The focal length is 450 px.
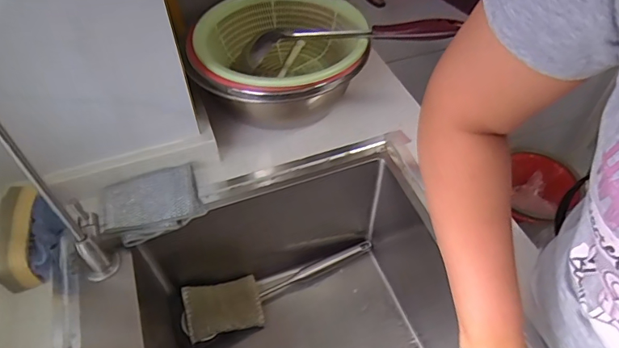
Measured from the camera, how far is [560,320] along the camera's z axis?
427 millimetres

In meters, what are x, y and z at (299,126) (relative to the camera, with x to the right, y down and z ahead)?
(-0.015, -0.071, 0.670)

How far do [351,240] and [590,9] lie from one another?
579 mm

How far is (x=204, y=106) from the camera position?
64.3 centimetres

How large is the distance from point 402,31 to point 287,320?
0.465 metres

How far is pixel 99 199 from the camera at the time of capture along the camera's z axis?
1.985 feet

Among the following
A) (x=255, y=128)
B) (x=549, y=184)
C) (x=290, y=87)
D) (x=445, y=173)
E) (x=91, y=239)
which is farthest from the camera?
(x=549, y=184)

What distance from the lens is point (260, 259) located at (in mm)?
773

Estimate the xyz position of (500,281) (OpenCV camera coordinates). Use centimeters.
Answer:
(17.0, 9.5, 40.2)

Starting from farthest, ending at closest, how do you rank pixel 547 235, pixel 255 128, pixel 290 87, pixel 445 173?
pixel 547 235 > pixel 255 128 > pixel 290 87 > pixel 445 173

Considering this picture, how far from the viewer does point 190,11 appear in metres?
0.727

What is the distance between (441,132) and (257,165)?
0.311 metres

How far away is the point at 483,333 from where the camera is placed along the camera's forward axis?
16.07 inches

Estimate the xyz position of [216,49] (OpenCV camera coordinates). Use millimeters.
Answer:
(-141, -189, 685)

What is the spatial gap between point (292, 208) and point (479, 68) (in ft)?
1.287

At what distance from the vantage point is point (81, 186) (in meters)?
0.583

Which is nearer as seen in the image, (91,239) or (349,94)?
(91,239)

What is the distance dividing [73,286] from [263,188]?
0.830ft

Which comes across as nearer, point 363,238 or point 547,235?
point 363,238

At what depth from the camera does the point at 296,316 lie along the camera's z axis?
719mm

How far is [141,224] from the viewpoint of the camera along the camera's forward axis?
1.854 ft

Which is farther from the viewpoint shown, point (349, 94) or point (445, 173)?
point (349, 94)

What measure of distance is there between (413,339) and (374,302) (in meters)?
0.080
